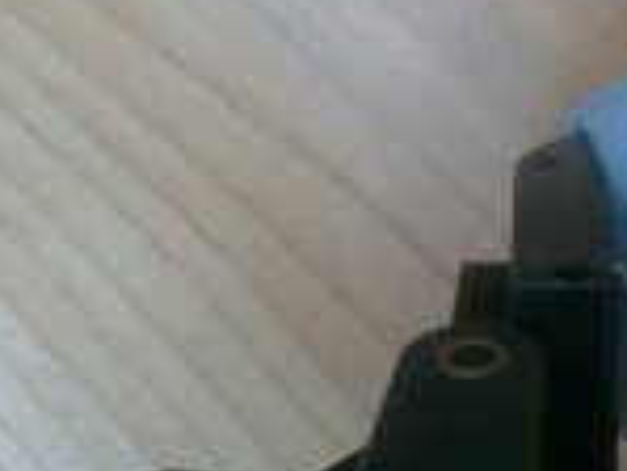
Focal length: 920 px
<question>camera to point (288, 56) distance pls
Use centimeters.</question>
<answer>I'd say 17.4 centimeters.</answer>
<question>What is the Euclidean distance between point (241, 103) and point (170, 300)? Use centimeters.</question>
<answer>Approximately 3.7 centimeters.</answer>
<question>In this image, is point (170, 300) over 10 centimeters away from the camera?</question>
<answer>yes</answer>
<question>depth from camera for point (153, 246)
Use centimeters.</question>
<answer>About 16.6 centimeters from the camera.</answer>
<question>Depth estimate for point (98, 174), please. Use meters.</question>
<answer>About 0.169 meters from the camera.</answer>
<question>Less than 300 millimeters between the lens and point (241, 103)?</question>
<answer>yes</answer>
